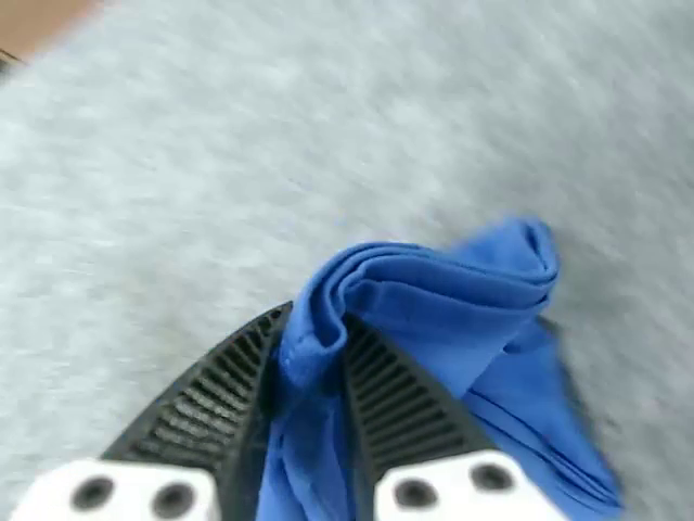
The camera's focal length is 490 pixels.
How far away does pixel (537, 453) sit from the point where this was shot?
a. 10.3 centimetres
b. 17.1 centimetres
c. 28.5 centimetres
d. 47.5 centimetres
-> b.
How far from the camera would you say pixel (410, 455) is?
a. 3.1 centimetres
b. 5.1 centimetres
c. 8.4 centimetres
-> c.
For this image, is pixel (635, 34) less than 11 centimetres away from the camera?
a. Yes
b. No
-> b.
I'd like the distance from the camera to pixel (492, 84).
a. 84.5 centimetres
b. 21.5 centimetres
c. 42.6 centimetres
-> b.
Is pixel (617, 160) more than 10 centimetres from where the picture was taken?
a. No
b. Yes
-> b.
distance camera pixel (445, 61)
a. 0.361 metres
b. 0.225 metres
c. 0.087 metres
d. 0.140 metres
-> b.
